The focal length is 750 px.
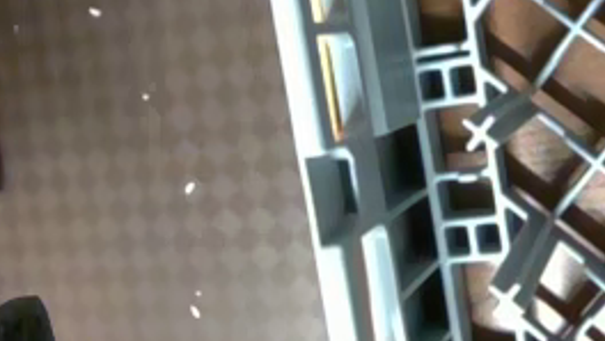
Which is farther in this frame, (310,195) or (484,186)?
(484,186)

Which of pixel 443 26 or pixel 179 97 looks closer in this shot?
pixel 443 26

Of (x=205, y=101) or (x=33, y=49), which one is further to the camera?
(x=33, y=49)

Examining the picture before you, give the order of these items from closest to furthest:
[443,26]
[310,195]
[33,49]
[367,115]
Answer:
[310,195] < [367,115] < [443,26] < [33,49]

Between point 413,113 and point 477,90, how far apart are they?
30 mm

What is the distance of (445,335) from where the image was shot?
0.268ft

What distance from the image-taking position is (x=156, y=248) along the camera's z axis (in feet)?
1.320

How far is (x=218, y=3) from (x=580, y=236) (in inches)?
7.76

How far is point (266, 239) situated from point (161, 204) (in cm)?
6.0

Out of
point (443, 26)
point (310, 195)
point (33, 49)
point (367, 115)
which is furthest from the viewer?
point (33, 49)

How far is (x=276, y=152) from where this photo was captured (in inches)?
14.21

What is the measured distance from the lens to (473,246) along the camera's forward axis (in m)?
0.311

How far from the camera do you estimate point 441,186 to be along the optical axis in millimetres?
315

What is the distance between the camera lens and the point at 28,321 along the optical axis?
4.01 inches

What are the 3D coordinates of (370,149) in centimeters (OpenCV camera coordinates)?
(2.5, -0.8, 27.1)

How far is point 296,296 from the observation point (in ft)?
1.220

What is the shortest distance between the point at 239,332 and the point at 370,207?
149 mm

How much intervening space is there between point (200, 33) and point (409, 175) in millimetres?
127

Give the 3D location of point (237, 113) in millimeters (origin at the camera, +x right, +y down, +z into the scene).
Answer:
(-29, -28, 366)

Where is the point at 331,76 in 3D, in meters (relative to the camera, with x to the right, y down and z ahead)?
(0.011, -0.034, 0.271)

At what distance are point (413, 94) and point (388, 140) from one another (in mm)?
25

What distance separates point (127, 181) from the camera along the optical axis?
403 millimetres

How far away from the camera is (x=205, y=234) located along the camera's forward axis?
1.272 ft
